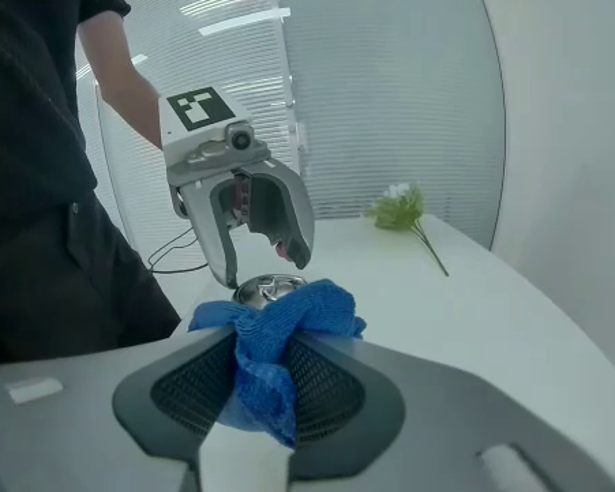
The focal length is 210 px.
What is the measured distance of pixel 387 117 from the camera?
766mm

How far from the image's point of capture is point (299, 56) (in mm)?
665

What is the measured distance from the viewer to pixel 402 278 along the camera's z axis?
369 millimetres

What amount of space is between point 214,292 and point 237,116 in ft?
1.04

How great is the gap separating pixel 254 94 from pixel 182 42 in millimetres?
509

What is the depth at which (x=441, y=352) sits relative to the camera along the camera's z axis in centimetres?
23.2

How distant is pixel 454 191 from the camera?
876 millimetres

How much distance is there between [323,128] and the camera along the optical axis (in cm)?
79.9

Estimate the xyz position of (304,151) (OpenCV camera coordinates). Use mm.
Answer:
(-3, -408, 846)

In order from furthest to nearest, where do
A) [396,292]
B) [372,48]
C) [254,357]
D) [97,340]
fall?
[372,48] > [396,292] > [97,340] > [254,357]

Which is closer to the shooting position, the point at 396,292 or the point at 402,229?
the point at 396,292

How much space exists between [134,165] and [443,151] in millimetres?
1546

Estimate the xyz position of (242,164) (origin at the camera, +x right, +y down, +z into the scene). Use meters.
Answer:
(-0.056, -0.071, 0.164)

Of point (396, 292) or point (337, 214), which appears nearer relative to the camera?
point (396, 292)

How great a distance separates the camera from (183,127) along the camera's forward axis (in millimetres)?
137

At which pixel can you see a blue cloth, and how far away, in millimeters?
[273,346], 84 millimeters

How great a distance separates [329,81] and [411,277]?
0.81m

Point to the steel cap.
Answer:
(266, 288)

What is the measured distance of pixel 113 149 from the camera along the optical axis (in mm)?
776
